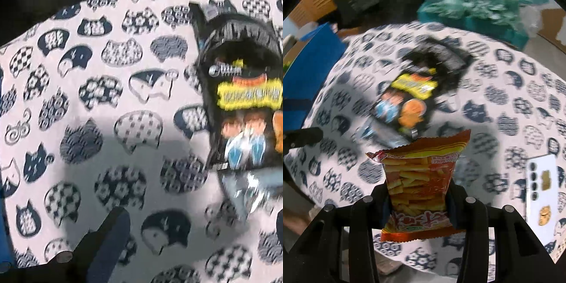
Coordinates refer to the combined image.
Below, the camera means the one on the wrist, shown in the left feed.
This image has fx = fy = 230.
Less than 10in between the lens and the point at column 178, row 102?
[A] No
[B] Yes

[B]

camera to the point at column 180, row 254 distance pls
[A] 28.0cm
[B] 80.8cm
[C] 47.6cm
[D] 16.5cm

[D]

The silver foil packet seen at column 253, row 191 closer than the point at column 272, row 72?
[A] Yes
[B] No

[A]

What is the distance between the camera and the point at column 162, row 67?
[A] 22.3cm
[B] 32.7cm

[A]

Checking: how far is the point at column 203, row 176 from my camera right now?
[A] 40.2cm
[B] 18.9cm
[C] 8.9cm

[B]

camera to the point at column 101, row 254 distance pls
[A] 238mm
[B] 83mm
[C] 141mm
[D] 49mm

[B]

